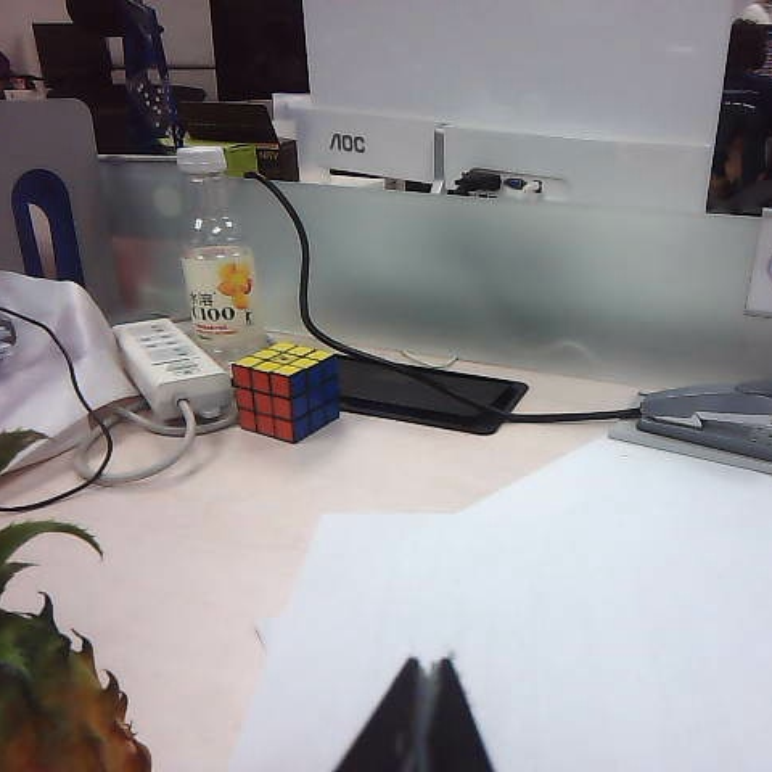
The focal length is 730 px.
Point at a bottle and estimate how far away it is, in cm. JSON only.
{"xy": [219, 272], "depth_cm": 67.8}
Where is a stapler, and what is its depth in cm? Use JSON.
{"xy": [740, 418], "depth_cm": 56.4}
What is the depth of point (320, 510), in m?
0.492
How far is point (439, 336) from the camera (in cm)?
75.7
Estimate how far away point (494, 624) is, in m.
0.394
